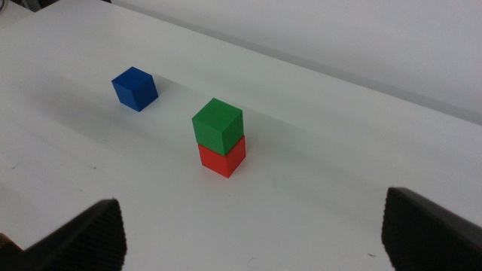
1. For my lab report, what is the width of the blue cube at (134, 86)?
72mm
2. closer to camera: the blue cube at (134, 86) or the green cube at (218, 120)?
The green cube
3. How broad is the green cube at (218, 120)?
71mm
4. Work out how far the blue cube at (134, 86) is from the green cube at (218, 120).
217mm
